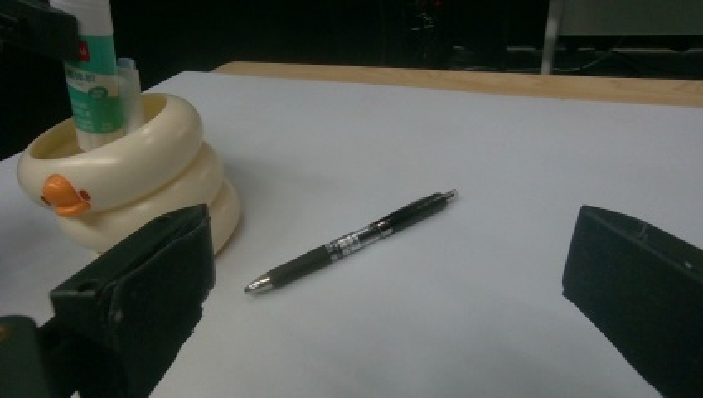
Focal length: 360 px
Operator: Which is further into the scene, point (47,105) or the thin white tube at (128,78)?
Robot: Point (47,105)
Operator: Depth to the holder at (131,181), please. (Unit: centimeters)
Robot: About 19.0 centimeters
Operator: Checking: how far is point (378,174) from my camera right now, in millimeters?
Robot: About 288 millimeters
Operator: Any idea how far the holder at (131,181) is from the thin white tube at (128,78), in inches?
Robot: About 2.6 inches
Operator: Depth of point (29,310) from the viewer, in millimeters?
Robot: About 245 millimeters
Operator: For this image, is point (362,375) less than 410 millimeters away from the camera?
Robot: Yes
